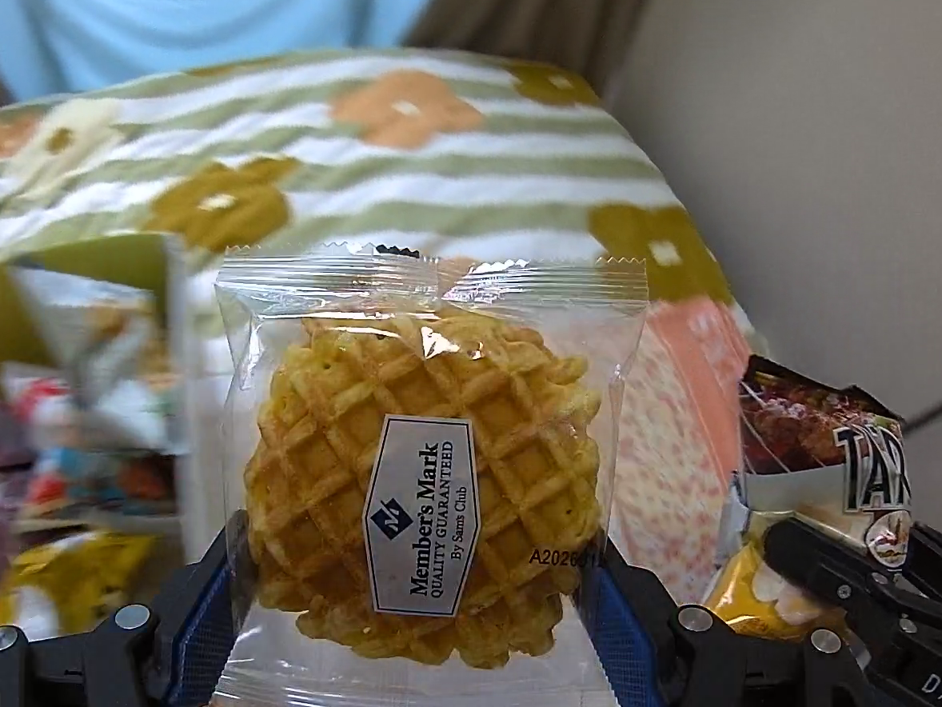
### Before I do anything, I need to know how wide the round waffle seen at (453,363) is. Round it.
roughly 8 centimetres

